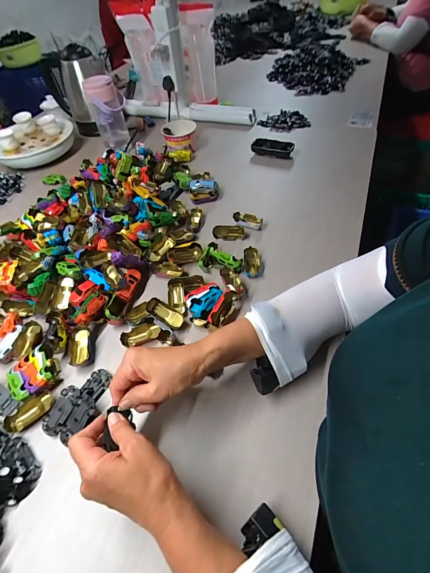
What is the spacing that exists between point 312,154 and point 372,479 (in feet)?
2.340

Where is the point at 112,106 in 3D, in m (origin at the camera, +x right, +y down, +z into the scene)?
(-0.266, -0.468, 0.762)

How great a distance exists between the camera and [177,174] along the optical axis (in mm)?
715

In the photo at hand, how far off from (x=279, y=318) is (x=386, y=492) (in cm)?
20.1

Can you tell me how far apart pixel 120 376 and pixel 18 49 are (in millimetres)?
2158

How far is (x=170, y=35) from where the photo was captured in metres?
0.707

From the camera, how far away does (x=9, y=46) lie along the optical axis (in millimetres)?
1626

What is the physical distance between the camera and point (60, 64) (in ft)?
2.777

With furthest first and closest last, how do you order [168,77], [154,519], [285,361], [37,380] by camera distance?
[168,77] → [37,380] → [285,361] → [154,519]

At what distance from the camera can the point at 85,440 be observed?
298 millimetres

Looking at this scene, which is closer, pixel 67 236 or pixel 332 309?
pixel 332 309

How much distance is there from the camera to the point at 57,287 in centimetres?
52.8

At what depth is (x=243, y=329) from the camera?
0.365 m

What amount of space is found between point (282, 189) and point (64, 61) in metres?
0.727

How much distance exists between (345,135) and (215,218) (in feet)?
1.391

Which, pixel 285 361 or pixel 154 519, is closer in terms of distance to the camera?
pixel 154 519

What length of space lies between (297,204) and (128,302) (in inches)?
18.31

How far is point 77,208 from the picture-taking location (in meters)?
0.657

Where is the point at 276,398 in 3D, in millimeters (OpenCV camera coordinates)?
(84, 152, 395)

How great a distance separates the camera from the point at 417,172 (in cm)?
116.4

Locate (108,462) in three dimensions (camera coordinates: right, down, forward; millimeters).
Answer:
(-101, 166, 276)

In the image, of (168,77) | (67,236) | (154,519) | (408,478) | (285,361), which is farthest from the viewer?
(168,77)

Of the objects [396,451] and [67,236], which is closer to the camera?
[396,451]
